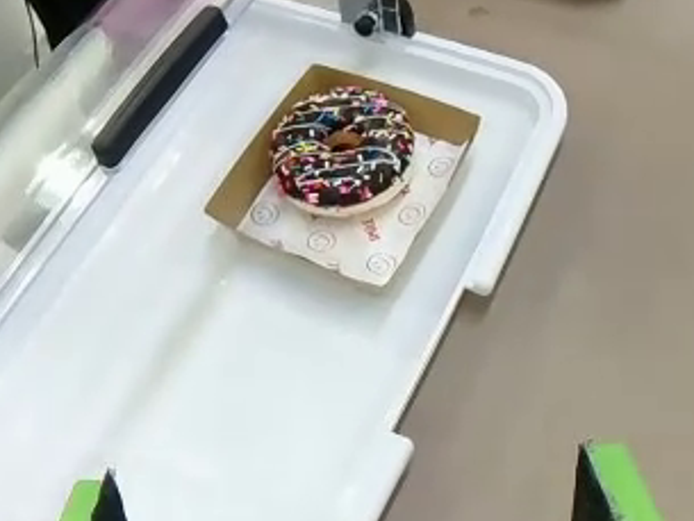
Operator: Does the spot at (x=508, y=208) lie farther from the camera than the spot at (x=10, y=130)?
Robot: yep
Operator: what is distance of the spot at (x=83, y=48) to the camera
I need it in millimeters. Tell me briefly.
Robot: Somewhere near 393 millimetres.
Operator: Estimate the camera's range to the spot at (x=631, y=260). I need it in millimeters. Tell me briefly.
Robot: Maybe 502 millimetres.
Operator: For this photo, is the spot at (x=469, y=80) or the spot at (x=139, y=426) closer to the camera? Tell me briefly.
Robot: Should be the spot at (x=139, y=426).
